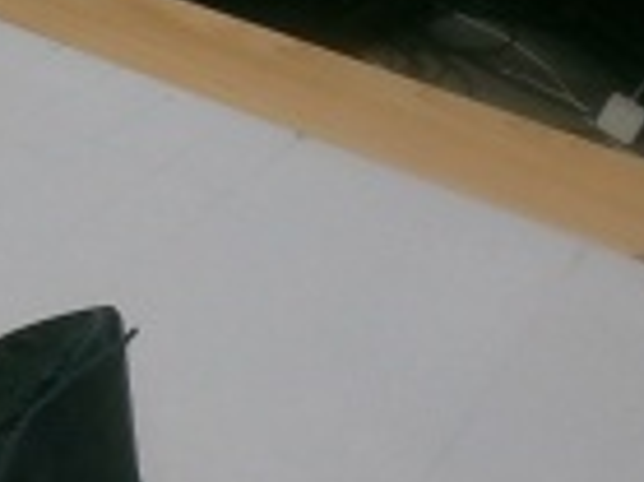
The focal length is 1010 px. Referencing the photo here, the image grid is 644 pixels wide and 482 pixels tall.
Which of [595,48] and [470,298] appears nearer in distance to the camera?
[470,298]

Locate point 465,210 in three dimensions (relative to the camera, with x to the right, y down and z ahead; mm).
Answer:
(53, -11, 366)

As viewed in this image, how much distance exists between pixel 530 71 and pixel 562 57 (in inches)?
2.81

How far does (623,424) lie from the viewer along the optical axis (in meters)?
0.284

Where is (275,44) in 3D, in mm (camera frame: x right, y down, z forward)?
(-20, -94, 500)

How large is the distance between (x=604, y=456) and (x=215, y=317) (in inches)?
4.93

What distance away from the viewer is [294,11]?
1.669 metres

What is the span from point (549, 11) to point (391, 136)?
5.163 ft

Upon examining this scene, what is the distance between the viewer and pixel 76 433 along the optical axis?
0.279 ft

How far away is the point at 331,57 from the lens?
492mm

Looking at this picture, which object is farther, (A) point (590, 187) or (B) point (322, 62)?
(B) point (322, 62)

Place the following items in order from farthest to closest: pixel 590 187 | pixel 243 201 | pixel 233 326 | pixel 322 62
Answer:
pixel 322 62
pixel 590 187
pixel 243 201
pixel 233 326

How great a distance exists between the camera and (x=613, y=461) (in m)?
0.272

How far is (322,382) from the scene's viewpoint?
0.967ft

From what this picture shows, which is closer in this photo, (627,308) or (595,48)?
(627,308)

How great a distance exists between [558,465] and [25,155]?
22.5cm

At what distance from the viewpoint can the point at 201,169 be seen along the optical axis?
381mm

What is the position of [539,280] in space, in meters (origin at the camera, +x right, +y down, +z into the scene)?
(0.074, 0.013, 0.335)

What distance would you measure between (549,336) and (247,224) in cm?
11.1

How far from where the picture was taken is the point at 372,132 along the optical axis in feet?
1.445

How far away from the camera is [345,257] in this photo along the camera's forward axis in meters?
0.343

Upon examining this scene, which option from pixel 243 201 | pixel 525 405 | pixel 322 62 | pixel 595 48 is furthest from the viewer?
pixel 595 48

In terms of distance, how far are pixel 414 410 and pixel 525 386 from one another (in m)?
0.035
